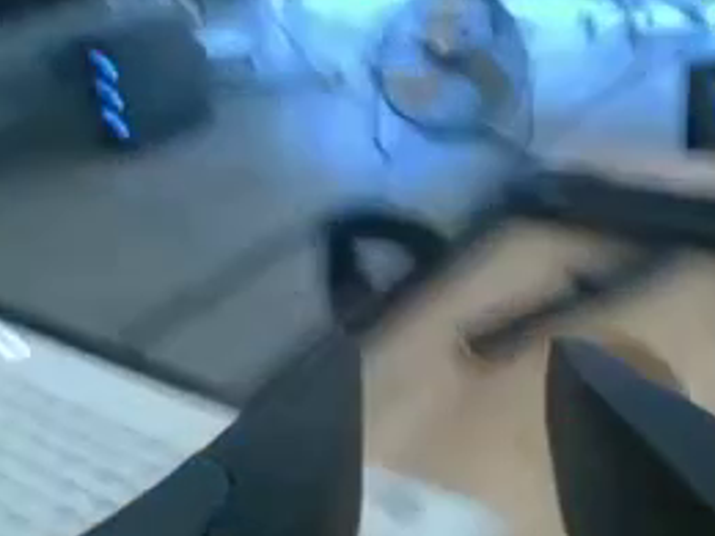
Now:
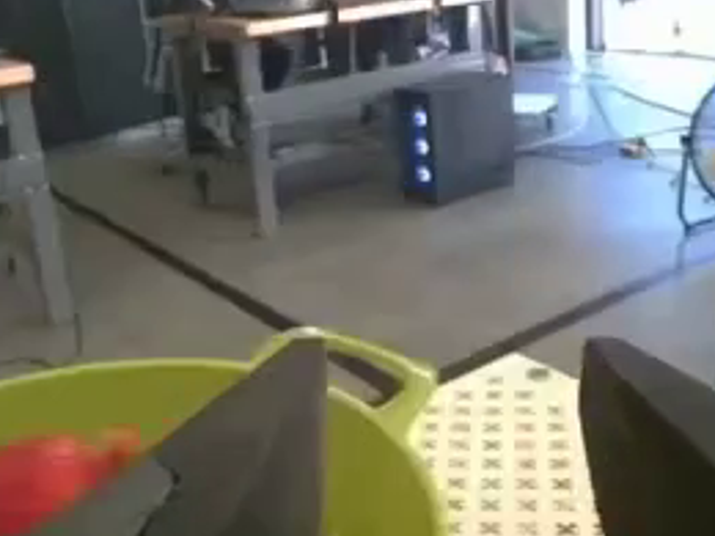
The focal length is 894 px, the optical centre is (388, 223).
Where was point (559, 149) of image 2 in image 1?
[258, 86]
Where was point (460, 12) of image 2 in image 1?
out of view
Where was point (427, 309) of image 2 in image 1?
[134, 265]
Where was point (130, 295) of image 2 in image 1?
out of view
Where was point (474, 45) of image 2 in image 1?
out of view
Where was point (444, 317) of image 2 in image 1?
[152, 271]
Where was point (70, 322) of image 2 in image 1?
out of view
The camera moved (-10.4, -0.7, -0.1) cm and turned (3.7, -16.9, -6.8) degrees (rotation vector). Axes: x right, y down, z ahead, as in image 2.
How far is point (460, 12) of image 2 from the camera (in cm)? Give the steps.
Match in image 1: out of view, so can't triangulate
Depth ≈ 440.5 cm
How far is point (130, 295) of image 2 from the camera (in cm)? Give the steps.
Match in image 1: out of view, so can't triangulate
Depth ≈ 330.5 cm
